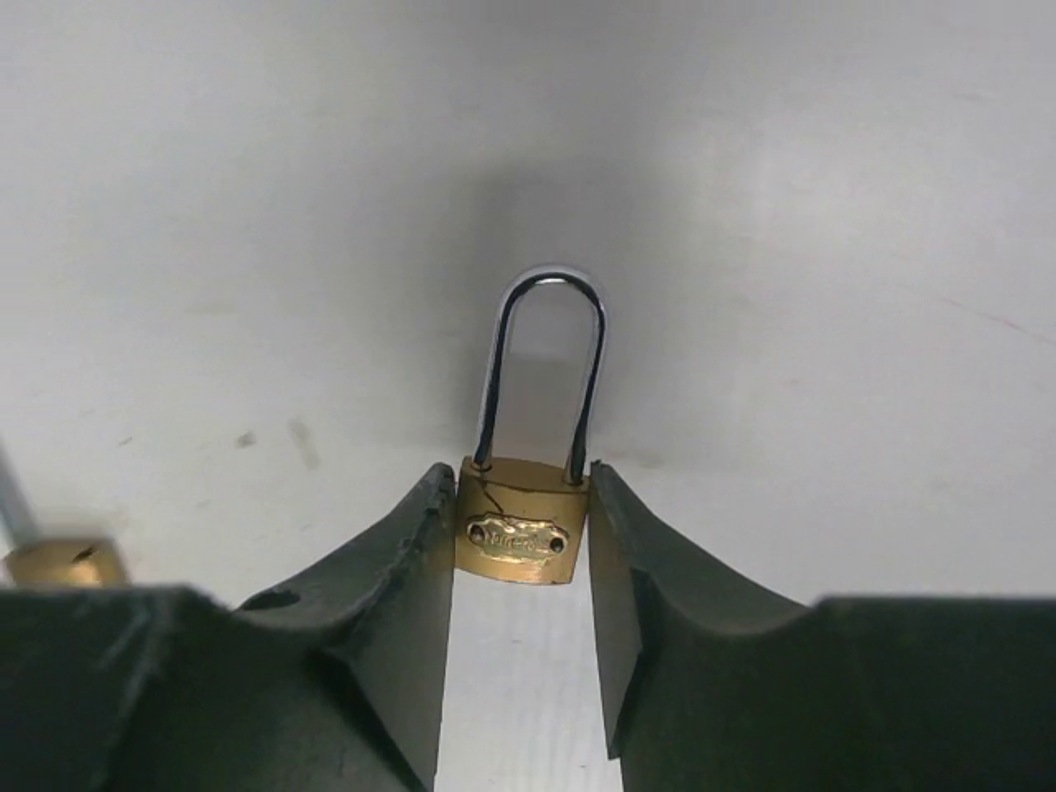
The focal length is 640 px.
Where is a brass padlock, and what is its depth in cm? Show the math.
Location: (522, 510)
Endpoints: (513, 581), (547, 266)
Apparent size = sqrt((547 - 513)^2 + (581 - 266)^2) = 317 px
Real size: about 7.2 cm
Distance from the camera = focal length * real size / apparent size = 640 * 7.2 / 317 = 14.5 cm
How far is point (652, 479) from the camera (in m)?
0.163
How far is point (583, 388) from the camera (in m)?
0.147
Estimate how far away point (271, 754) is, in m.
0.050
